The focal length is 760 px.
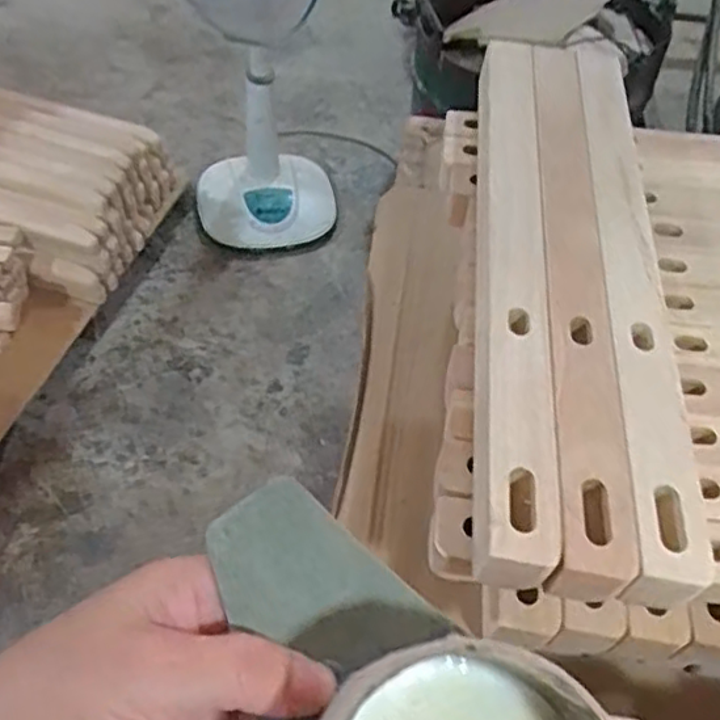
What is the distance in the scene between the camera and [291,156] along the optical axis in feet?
6.227

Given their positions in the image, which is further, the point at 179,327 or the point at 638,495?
the point at 179,327

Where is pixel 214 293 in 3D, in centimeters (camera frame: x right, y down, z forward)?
(-32.9, -15.1, 171.3)

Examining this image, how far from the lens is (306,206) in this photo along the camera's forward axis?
180.1 centimetres

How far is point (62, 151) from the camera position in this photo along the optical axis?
1513mm

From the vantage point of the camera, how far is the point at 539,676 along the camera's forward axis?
7.67 inches

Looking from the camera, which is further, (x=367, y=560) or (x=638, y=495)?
(x=638, y=495)

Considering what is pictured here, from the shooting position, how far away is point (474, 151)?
0.565 m

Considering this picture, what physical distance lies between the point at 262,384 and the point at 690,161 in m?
1.115

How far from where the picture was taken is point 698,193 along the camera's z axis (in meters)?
0.546

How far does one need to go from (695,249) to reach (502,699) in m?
0.393

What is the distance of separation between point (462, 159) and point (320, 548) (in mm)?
388

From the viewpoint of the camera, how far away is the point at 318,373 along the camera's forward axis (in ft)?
5.208

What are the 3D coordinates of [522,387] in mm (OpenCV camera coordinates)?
(83, 14, 388)

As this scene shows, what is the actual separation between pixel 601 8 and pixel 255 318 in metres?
1.023

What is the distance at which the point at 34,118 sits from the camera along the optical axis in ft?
4.884

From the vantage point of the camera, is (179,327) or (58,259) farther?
(179,327)

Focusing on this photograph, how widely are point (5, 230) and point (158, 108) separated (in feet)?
2.716

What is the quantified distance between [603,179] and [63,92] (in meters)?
2.005

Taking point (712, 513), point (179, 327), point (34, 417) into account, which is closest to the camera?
point (712, 513)

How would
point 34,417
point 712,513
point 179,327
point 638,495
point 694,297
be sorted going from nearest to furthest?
point 638,495
point 712,513
point 694,297
point 34,417
point 179,327

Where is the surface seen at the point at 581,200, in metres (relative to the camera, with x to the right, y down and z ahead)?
(0.139, -0.100, 0.475)

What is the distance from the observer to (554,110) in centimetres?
53.2
